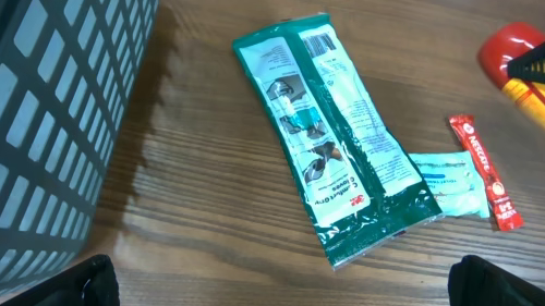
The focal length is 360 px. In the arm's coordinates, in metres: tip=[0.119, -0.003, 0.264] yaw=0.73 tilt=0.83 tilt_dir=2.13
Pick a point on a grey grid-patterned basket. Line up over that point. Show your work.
Grey grid-patterned basket: pixel (49, 12)
Spot straight below the gripper: (238, 279)
Gap right in the picture ≈ -0.115 m
Gap up in the picture ≈ 0.128 m
Picture right, in the arm's axes = (cos(yaw), sin(yaw)) = (cos(0.73), sin(0.73)) = (0.745, 0.667)
Picture up, in the arm's axes = (-sin(yaw), cos(yaw)) = (-0.667, 0.745)
Move = gap right · picture right + gap up · picture up = -0.115 · (0.745, 0.667) + 0.128 · (-0.667, 0.745) = (-0.171, 0.019) m
Goal = tip + move = (0.119, -0.003) + (-0.171, 0.019) = (-0.052, 0.016) m
Distance to move = √((-0.171)² + 0.019²) = 0.172 m
Lined up to begin with (within 0.02 m)? 0.172 ≥ 0.02, so no
